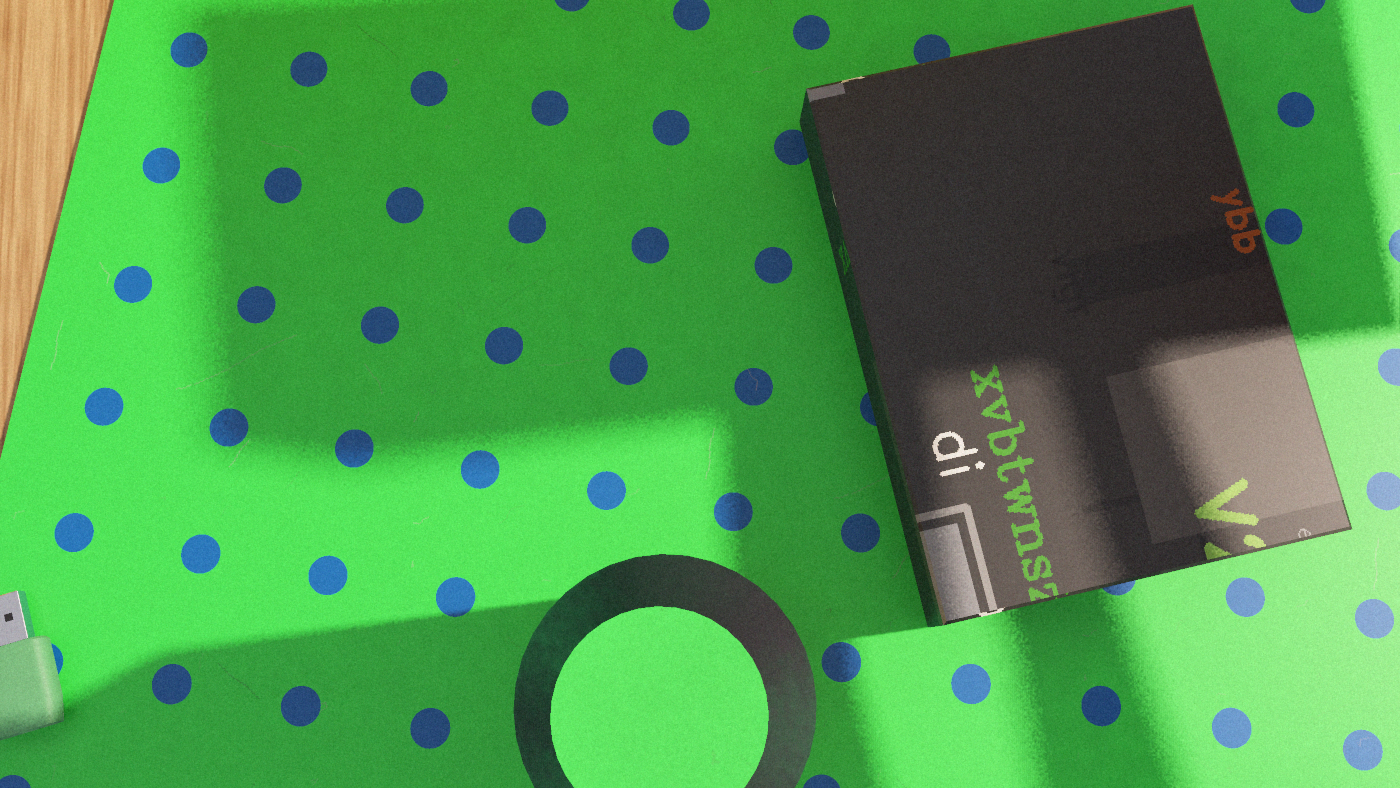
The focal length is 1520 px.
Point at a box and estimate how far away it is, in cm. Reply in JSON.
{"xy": [1066, 316], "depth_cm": 35.6}
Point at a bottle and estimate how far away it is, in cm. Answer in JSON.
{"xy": [665, 683], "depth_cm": 20.9}
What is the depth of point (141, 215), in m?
0.384
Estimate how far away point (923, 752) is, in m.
0.362
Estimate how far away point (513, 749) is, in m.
0.362
